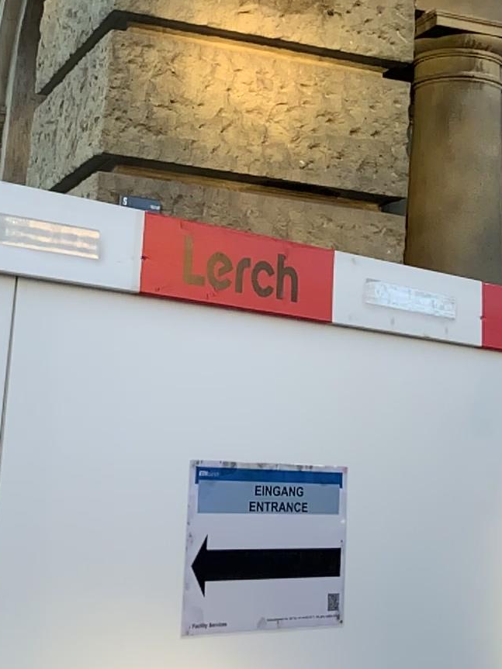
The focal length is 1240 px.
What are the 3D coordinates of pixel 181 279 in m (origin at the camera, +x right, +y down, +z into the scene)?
(-0.12, -0.10, 2.24)

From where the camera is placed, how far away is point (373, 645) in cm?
261

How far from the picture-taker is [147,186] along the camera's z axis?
13.5 feet

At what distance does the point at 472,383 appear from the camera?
287 centimetres

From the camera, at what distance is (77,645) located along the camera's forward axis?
6.88 feet

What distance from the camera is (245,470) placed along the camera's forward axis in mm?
2362

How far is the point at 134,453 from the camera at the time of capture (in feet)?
7.18

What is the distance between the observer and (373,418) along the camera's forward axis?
2.63 meters

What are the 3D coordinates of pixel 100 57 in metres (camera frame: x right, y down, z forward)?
(-0.51, -0.94, 4.15)

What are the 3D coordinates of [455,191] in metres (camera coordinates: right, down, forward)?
(0.81, -0.56, 4.93)

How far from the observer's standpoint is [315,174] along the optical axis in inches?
170

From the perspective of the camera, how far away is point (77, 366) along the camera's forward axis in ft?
6.89
